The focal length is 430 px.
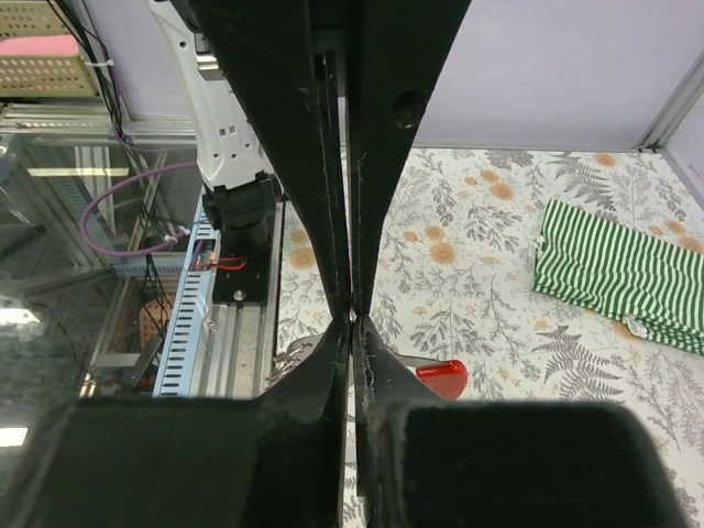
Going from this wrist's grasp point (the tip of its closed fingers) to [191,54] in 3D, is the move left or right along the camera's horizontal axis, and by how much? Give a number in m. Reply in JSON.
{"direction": "left", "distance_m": 0.140}

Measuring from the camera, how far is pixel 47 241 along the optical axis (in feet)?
1.974

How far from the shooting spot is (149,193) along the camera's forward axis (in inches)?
26.47

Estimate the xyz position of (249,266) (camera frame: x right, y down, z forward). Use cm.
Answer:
(-14.4, -0.3, 58.3)

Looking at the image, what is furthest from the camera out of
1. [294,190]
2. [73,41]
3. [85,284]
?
[73,41]

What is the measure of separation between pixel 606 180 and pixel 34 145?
0.992 m

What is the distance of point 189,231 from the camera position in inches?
24.54

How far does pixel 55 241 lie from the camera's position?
0.603 metres

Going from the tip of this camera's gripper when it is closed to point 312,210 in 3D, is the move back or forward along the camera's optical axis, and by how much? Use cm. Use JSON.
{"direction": "back", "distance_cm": 3.4}

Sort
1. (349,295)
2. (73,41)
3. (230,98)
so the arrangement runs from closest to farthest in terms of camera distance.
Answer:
(349,295), (230,98), (73,41)

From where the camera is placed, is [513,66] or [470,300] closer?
[470,300]

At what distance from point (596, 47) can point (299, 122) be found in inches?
32.09

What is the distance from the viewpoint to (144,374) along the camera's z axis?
1.619ft

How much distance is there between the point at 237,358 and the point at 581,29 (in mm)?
727

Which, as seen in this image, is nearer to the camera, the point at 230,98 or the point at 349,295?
the point at 349,295

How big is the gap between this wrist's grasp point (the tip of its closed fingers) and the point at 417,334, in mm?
409

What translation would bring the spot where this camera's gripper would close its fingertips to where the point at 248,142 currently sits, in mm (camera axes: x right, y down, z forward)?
(-113, -152, 302)

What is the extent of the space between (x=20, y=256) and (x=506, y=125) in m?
0.831

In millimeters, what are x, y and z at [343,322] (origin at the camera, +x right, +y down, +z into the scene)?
(-4, 17, 134)

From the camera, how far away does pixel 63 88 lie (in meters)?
0.779

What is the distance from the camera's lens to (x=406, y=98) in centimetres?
9.4

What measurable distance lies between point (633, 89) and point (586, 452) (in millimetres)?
952

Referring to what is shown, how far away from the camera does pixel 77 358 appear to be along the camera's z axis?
0.499 metres

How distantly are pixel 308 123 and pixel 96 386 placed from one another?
505 millimetres

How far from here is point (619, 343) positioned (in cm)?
55.6

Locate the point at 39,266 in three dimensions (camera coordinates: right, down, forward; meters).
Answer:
(-0.428, -0.003, 0.575)

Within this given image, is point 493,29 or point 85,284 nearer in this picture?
point 85,284
